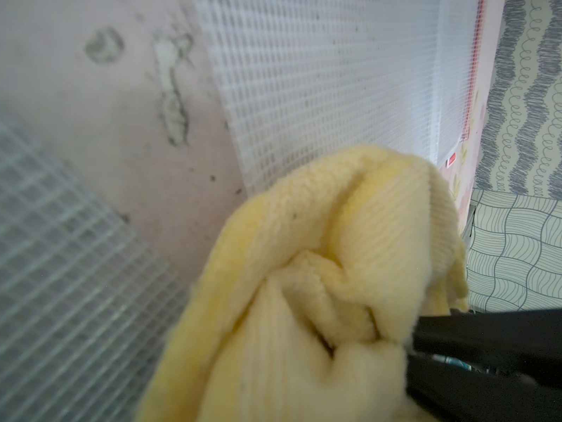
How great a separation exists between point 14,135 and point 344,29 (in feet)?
0.276

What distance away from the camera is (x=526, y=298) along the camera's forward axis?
487 millimetres

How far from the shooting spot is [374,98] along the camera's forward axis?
0.096 m

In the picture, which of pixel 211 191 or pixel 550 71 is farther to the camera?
pixel 550 71

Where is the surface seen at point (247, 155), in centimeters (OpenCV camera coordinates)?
(-0.9, -1.4, 6.2)

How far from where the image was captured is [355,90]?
0.085 metres

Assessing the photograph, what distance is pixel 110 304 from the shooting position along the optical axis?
50 millimetres

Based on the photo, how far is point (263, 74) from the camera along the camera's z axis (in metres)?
0.060

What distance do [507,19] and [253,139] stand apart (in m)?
0.564

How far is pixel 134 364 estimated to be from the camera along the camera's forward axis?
0.184 feet

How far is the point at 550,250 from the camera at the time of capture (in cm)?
43.1

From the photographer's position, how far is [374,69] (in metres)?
0.091

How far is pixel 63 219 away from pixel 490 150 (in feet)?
1.994

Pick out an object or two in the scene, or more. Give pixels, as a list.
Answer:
- cloth (326,273)

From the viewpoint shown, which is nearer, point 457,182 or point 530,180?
point 457,182

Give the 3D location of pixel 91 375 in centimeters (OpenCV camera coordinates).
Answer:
(-3.8, 3.1, 5.1)

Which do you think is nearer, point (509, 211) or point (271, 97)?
point (271, 97)
